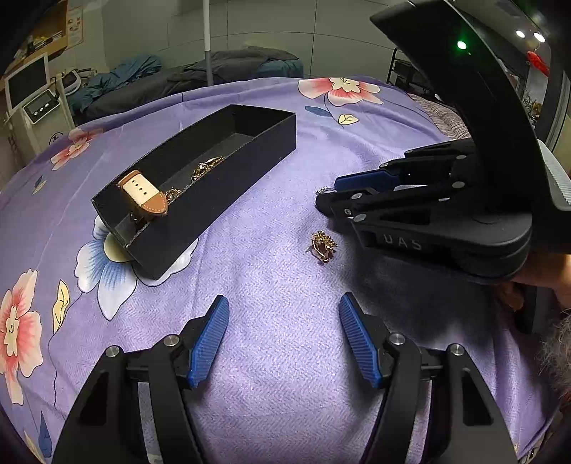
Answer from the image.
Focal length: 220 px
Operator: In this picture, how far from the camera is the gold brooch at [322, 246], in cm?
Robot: Roughly 14.4 centimeters from the viewpoint.
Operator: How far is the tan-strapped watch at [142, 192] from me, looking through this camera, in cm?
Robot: Close to 11.3 centimeters.
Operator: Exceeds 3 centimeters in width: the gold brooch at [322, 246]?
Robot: Nope
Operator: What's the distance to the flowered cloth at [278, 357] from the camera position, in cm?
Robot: Around 10.4 centimeters.
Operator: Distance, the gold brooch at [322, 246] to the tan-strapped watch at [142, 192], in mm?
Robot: Around 122 millimeters.
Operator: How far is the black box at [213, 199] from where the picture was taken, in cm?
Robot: About 15.7 centimeters.
